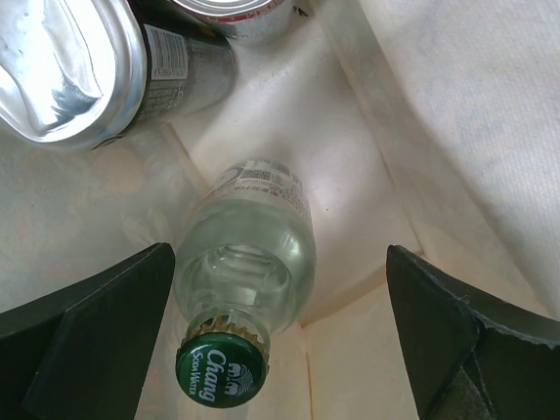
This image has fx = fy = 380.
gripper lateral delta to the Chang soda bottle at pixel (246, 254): 12 mm to the left
